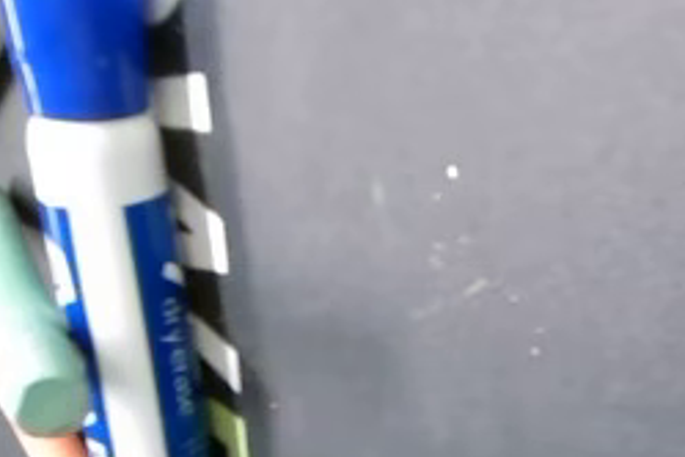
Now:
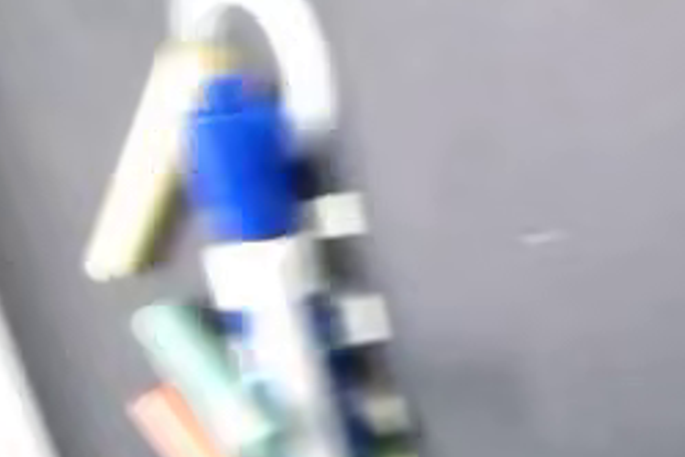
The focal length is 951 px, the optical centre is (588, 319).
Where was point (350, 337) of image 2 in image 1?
[190, 261]
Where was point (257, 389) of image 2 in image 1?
[67, 314]
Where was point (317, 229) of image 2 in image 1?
[162, 119]
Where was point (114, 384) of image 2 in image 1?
out of view
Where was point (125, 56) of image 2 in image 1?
out of view
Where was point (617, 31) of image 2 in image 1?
out of view
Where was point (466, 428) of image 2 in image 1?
[316, 399]
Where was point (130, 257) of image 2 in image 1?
out of view
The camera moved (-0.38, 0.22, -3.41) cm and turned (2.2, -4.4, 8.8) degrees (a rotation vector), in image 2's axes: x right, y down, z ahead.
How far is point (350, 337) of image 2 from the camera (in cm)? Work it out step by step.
In image 1: (190, 261)
Lens distortion: small
Corrected for the turn = (190, 261) rotated by (-2.2, 4.4, -8.8) degrees = (272, 353)
Disparity in x = 272 - 350 = -78 px
Pixels from centre = 272 - 588 = -316 px
Depth = (focal length * move right - pixels from centre * move ahead) / disparity = (951 * (-0.38) - (-316) * (-3.41)) / (-78) = (-361.38 - 1077.56) / (-78) = -1438.94 / (-78) = 18.4 cm
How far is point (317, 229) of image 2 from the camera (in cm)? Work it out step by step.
In image 1: (162, 119)
Lens distortion: small
Corrected for the turn = (162, 119) rotated by (-2.2, 4.4, -8.8) degrees = (227, 222)
Disparity in x = 227 - 317 = -90 px
Pixels from centre = 227 - 588 = -361 px
Depth = (focal length * move right - pixels from centre * move ahead) / disparity = (951 * (-0.38) - (-361) * (-3.41)) / (-90) = (-361.38 - 1231.01) / (-90) = -1592.39 / (-90) = 17.7 cm
